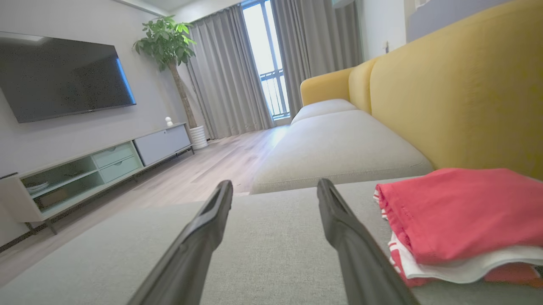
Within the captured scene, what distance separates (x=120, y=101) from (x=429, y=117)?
116.99 inches

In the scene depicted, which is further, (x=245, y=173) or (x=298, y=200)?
(x=245, y=173)

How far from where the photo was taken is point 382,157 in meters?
0.597

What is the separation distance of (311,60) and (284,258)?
3653 mm

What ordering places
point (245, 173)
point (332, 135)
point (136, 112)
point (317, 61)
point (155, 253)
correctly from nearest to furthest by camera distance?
point (155, 253) < point (332, 135) < point (245, 173) < point (136, 112) < point (317, 61)

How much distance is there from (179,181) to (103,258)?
1767 millimetres

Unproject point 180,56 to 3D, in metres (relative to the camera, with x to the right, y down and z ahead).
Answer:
(-1.329, -1.639, 3.006)

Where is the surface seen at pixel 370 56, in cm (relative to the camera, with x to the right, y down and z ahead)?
(124.5, -141.2, 258.5)

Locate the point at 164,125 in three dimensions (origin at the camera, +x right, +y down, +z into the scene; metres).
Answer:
(-1.622, -0.667, 3.137)

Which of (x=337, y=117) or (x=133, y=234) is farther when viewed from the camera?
(x=337, y=117)

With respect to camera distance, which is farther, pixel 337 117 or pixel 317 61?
pixel 317 61

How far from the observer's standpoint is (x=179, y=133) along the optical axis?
2.957m

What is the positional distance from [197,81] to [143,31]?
1.131 metres

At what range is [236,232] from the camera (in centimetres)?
35.5

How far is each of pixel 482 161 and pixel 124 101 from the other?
10.345 ft

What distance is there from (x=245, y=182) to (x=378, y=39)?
2030 millimetres

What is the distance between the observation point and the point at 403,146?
64.6 cm

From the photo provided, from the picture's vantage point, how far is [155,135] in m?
2.518

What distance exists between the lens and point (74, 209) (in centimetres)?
194.0

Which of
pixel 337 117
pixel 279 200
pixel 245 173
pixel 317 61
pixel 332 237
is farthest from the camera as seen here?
pixel 317 61

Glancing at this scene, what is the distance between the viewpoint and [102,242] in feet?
1.472

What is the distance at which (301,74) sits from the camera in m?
3.460

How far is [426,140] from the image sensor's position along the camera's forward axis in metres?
0.620
